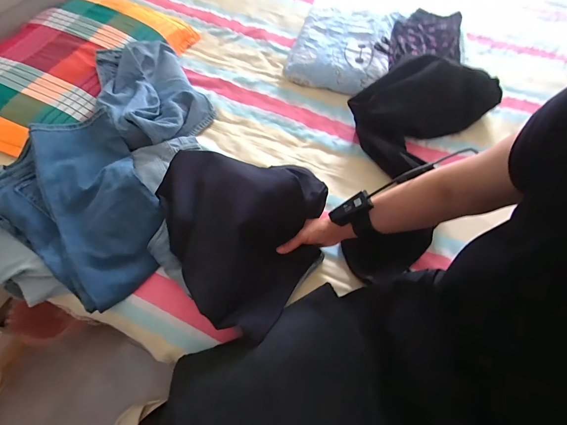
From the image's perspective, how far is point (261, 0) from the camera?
3.850ft

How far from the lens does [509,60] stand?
1.01 metres

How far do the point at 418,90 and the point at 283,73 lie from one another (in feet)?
1.30

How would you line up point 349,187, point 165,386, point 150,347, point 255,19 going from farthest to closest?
1. point 255,19
2. point 165,386
3. point 349,187
4. point 150,347

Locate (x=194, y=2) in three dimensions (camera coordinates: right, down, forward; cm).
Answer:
(-32.3, -76.0, 112.3)

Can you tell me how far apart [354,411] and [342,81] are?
799 millimetres

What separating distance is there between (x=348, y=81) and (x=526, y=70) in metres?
0.61

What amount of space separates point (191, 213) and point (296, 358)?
0.31 metres

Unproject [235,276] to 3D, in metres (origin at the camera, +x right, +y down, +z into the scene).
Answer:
(-0.082, 0.108, 0.529)

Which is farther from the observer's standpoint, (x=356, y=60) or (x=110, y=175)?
(x=356, y=60)

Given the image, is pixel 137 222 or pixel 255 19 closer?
pixel 137 222

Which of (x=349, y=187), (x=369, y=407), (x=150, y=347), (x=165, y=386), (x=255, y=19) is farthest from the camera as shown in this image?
(x=255, y=19)

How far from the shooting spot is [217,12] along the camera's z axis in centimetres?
111.6

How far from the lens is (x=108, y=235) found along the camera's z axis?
57.2cm

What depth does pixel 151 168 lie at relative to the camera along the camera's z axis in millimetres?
708

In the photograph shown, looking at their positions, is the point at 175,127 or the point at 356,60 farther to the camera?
the point at 356,60

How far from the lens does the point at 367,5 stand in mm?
1432

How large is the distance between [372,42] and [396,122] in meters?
0.34

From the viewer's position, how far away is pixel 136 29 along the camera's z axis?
90.8 centimetres

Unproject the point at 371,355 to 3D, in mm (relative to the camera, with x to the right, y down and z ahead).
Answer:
(126, 204, 443)

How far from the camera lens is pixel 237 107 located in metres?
0.87

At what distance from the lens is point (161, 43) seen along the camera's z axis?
0.89m

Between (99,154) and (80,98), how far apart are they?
0.654 feet
